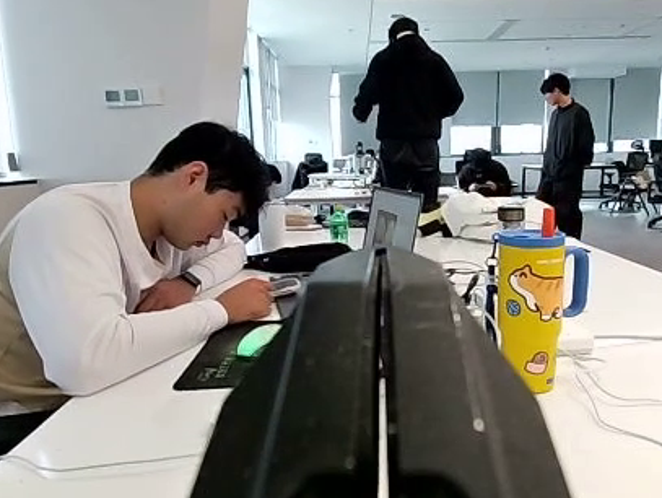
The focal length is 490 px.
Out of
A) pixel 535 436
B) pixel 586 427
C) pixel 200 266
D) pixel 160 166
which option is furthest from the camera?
pixel 200 266

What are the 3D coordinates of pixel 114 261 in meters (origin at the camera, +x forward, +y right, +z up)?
(0.846, -0.352, -0.019)

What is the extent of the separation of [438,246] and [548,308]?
1.002 metres

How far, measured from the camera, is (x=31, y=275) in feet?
2.585

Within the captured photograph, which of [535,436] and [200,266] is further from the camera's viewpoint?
[200,266]

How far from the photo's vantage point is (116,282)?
2.673ft

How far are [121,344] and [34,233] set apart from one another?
25.5 cm

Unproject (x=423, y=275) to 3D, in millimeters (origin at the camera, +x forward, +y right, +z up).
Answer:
(81, 16, -4)

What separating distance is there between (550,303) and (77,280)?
26.48 inches

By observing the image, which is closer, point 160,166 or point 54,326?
point 54,326

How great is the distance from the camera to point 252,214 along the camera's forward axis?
1.105 metres

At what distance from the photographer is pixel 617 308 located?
0.928 m

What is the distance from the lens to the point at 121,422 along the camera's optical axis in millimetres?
635

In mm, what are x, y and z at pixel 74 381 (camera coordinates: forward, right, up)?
(702, -341, -176)

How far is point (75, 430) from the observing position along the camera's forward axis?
2.047ft

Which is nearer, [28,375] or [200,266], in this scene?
[28,375]

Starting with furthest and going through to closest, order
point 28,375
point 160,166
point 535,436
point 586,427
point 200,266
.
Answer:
point 200,266 > point 160,166 > point 28,375 > point 586,427 > point 535,436

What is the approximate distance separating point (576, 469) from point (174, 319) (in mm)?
614

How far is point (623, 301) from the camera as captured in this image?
97.0cm

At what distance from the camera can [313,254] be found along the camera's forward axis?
1.363m

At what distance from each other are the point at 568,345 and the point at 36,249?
2.737 ft

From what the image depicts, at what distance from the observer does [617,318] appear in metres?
0.877

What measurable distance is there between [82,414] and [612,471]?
0.616m
